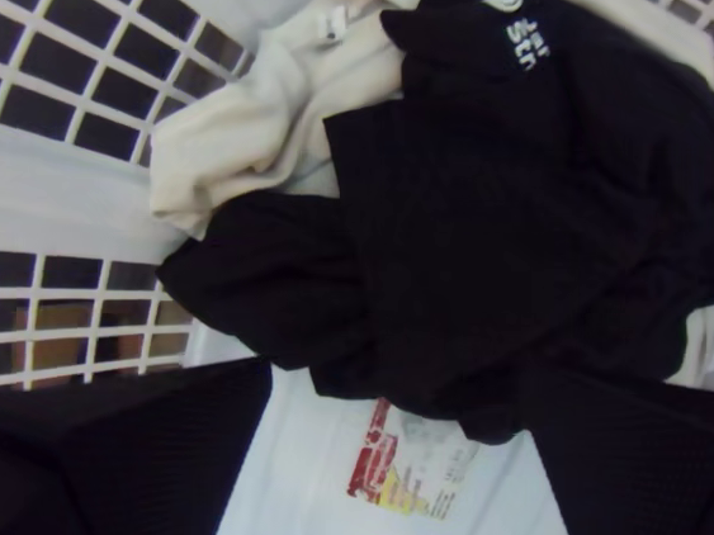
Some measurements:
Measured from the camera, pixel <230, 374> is 8.6 cm away.
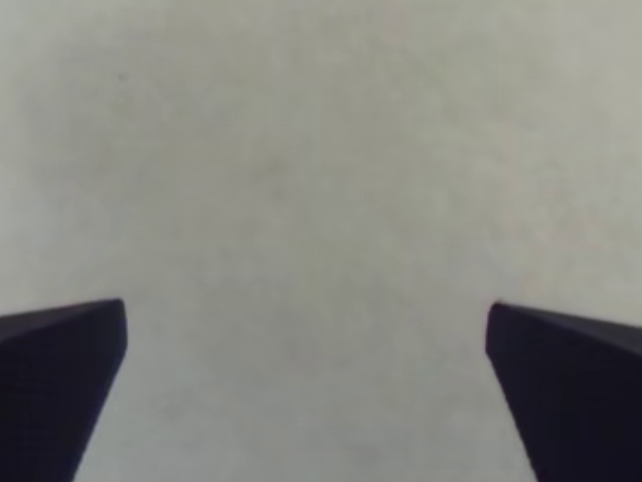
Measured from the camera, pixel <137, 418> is 19.5 cm away.
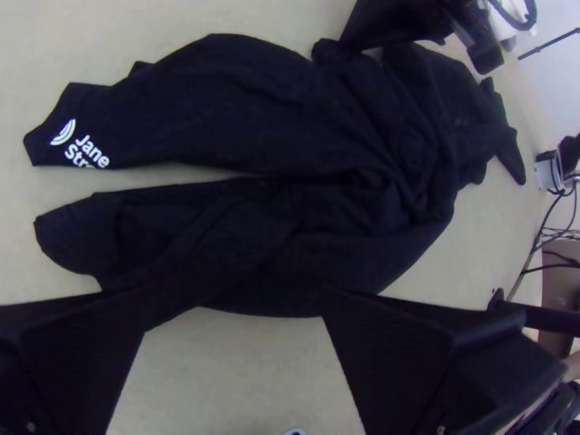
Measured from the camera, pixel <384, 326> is 7.0 cm away.
